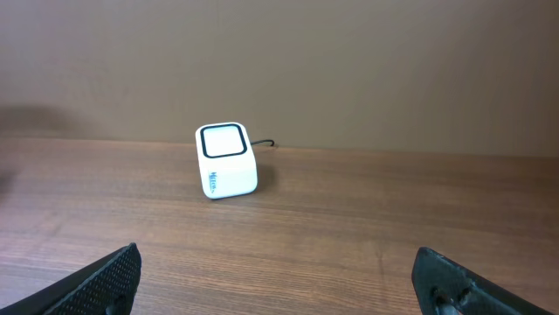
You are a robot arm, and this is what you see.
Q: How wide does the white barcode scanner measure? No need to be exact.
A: 86 mm
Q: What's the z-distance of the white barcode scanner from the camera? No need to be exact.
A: 461 mm
